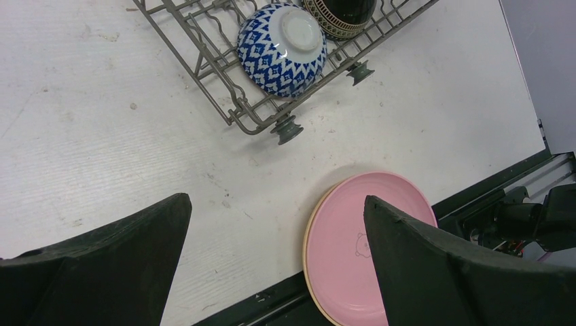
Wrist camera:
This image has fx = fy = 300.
Direction to move the gripper sideways, away from the pink white-dotted plate seen at column 339, row 266: left.
The tan plate seen at column 306, row 233 reaches the blue-white patterned bowl seen at column 282, row 50 after moving, by the camera's directions, 0.027 metres left, 0.205 metres up and 0.019 metres back.
Vertical direction in the photo, the pink white-dotted plate seen at column 339, row 266 to the blue-white patterned bowl seen at column 282, row 50: up.
